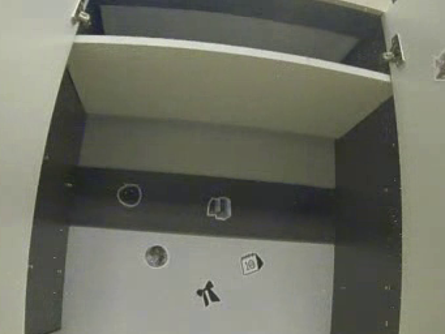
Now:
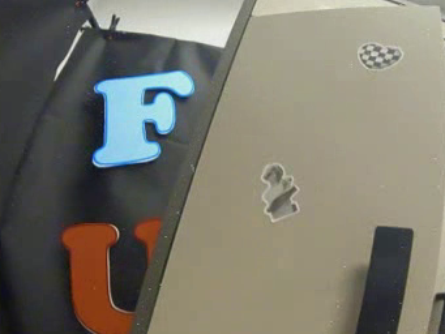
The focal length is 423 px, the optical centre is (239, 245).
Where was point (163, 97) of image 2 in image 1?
hidden
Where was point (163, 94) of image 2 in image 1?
hidden
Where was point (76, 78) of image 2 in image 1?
out of view
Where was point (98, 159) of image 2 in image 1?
out of view
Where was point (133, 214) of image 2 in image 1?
hidden
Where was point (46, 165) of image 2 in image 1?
out of view
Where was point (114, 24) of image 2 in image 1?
out of view
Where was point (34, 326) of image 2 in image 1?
out of view
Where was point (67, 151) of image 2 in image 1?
out of view
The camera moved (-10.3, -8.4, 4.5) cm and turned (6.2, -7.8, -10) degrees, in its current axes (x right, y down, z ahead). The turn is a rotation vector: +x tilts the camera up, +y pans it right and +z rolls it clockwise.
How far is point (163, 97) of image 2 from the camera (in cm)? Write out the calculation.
Match in image 1: hidden, so can't triangulate
Depth ≈ 112.6 cm
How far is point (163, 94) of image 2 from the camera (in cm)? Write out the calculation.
Match in image 1: hidden, so can't triangulate
Depth ≈ 113.1 cm
